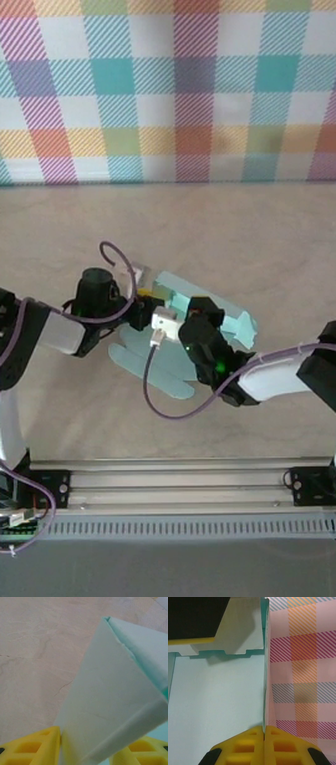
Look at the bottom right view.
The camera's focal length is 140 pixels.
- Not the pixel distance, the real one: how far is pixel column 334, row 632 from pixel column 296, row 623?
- Approximately 12.5 cm.
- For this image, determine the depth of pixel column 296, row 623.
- 45.0 cm, roughly.
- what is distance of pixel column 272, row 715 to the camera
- About 53.8 cm.
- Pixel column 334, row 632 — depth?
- Roughly 42.4 cm from the viewpoint.
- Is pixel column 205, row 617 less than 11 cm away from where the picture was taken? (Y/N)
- Y
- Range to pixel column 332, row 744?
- Estimated at 56.9 cm.
